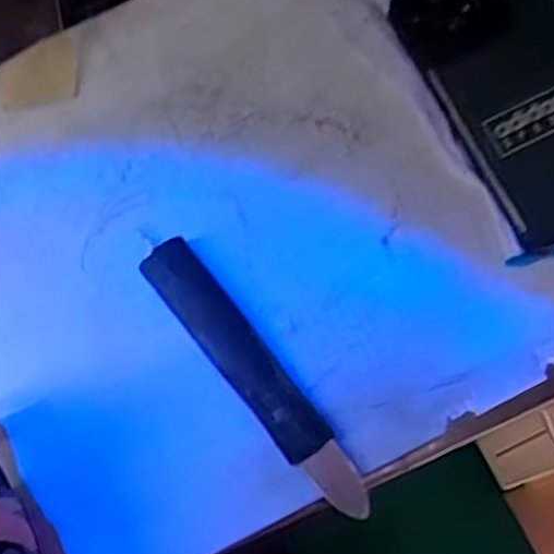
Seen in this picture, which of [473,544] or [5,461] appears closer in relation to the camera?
[5,461]

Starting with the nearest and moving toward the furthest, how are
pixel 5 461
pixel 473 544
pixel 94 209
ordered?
pixel 5 461 < pixel 94 209 < pixel 473 544

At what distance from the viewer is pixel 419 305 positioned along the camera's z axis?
1.466 feet

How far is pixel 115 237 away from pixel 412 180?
0.162m

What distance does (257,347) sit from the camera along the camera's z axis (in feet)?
1.373

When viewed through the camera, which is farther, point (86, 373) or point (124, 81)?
point (124, 81)

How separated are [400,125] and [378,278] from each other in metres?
0.088

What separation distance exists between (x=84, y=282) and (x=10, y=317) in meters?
0.043

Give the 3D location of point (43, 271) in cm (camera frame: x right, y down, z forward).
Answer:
(-12.4, -0.3, 44.1)

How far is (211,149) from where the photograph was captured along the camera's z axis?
468 mm

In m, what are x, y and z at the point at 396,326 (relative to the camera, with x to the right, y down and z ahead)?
(0.062, 0.026, 0.443)

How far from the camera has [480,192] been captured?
0.457m

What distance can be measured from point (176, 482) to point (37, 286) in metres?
0.128

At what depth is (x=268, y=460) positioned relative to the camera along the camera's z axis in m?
0.405

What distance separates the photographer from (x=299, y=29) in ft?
1.594

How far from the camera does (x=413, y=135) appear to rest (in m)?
0.477

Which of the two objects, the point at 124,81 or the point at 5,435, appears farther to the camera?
the point at 124,81

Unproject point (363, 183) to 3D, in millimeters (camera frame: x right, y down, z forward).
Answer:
(46, -49, 470)

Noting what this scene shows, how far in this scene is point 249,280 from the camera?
1.458 feet

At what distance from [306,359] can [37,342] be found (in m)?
0.141

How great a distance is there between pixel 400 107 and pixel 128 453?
238 mm

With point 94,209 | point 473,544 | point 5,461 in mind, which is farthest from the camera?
point 473,544

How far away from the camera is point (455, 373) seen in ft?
1.430
